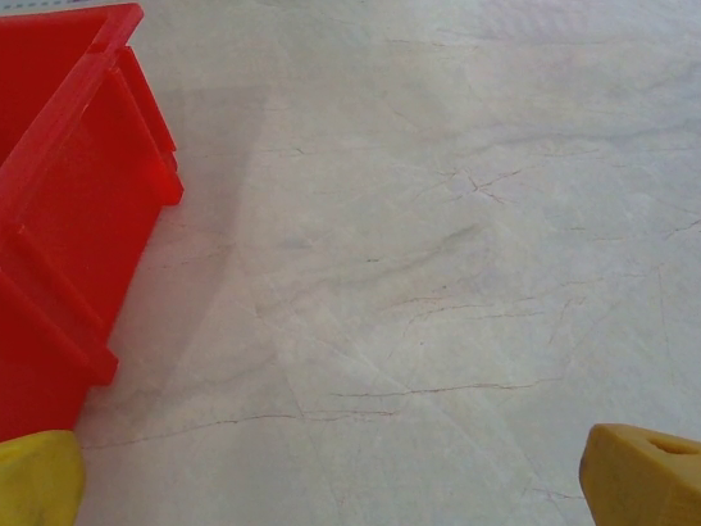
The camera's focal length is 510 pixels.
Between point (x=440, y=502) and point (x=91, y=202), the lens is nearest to point (x=440, y=502).
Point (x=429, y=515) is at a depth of 14cm.
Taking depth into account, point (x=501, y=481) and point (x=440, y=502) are 2cm apart.
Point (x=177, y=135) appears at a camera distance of 27cm.
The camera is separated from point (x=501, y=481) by 15cm.
